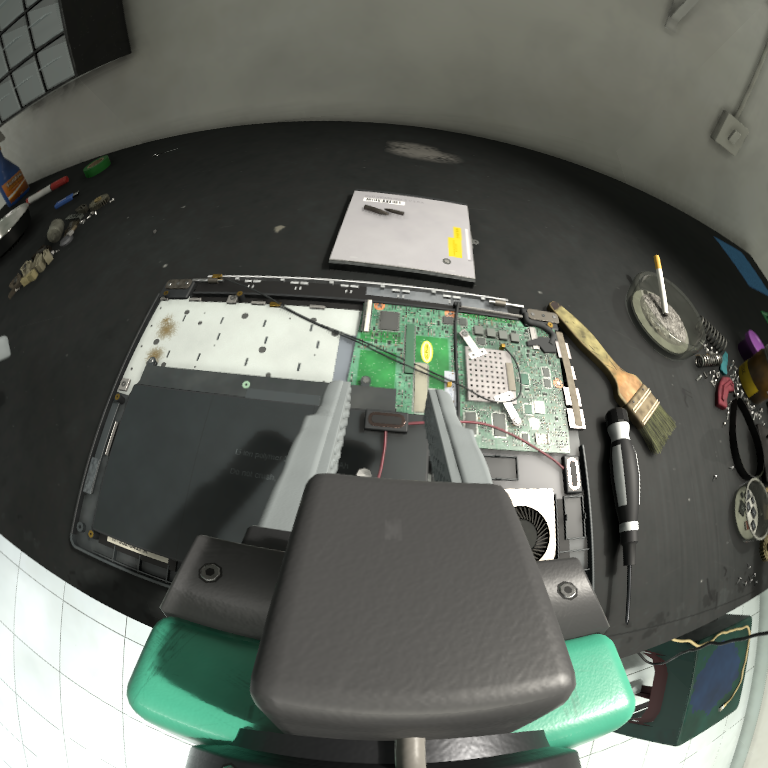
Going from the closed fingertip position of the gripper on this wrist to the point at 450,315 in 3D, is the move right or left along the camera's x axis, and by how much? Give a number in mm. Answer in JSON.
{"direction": "right", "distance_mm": 49}

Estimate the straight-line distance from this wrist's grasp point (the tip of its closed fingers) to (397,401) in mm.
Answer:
50

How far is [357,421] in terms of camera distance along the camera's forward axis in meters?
0.205

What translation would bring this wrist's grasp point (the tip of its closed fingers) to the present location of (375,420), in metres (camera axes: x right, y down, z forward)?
(-0.007, 0.013, 0.032)

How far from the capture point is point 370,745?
0.022 m

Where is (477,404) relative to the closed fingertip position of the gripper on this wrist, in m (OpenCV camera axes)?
(0.059, 0.005, 0.052)

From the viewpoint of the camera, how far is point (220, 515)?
0.559ft

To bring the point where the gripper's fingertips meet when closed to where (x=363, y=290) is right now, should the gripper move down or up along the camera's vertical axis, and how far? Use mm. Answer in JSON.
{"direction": "up", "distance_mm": 83}

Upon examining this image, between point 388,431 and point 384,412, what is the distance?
0.012 metres

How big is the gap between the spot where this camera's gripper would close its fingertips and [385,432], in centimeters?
3.7

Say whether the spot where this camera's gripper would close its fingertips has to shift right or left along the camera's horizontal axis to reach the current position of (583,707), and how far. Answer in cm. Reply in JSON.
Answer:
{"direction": "right", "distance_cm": 2.8}

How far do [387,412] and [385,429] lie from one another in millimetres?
11

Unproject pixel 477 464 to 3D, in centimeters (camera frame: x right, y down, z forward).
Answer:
(3.1, 2.6, 10.8)

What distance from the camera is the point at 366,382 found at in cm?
21.8

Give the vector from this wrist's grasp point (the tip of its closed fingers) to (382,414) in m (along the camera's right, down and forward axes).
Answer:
(-0.003, 0.010, 0.034)

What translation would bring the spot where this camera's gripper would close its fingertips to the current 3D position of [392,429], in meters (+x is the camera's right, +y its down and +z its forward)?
(0.003, 0.018, 0.031)

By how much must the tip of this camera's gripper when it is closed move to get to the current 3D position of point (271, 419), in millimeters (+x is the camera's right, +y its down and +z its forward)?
(-71, 14, 33)

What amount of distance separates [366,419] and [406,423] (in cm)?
2.4

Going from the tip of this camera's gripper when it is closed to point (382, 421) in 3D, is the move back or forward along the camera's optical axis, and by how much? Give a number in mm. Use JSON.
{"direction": "forward", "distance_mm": 32}

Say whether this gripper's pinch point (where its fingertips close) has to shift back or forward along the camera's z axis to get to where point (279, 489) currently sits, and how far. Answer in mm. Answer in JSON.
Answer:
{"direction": "back", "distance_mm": 80}
